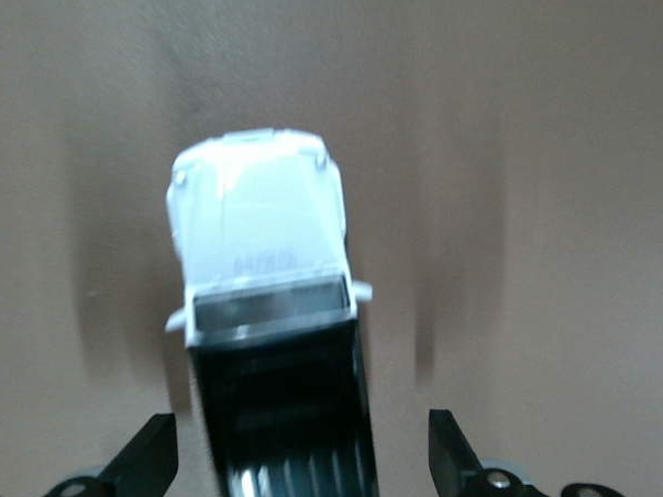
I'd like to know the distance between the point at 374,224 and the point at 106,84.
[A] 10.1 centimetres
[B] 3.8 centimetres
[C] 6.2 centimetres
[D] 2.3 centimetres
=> [A] 10.1 centimetres
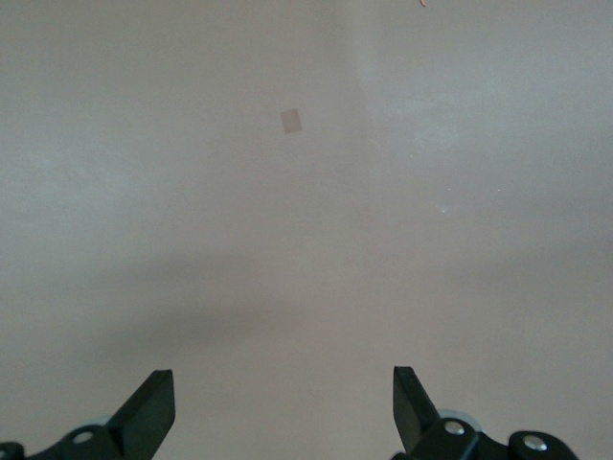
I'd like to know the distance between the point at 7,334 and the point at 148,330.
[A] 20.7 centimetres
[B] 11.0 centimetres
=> [A] 20.7 centimetres
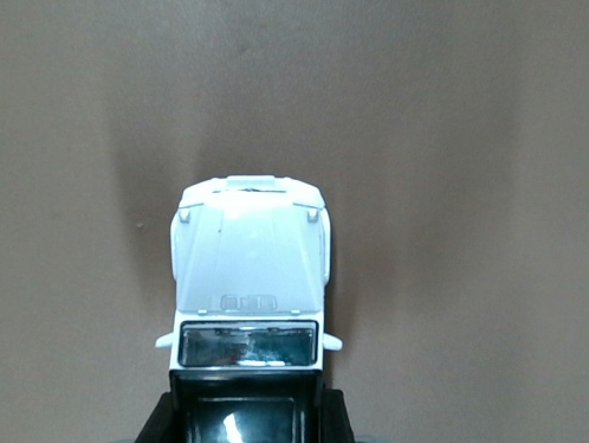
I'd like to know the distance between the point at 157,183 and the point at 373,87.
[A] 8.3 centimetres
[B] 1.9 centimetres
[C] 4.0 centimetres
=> [A] 8.3 centimetres
